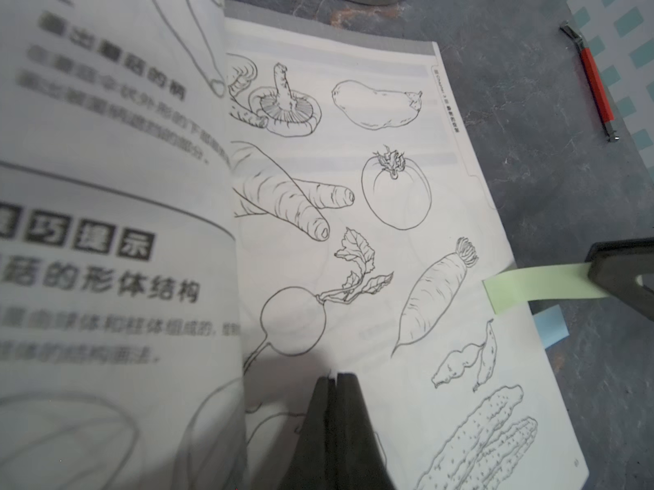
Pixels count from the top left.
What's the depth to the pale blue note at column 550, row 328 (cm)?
Its depth is about 17.6 cm.
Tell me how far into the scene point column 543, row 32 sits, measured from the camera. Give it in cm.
Close to 35.8 cm.
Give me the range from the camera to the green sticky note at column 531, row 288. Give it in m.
Looks like 0.159 m.
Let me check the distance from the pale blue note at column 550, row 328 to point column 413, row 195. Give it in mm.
It comes to 125 mm.
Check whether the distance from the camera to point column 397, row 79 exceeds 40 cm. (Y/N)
N.
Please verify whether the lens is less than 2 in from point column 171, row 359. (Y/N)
N.
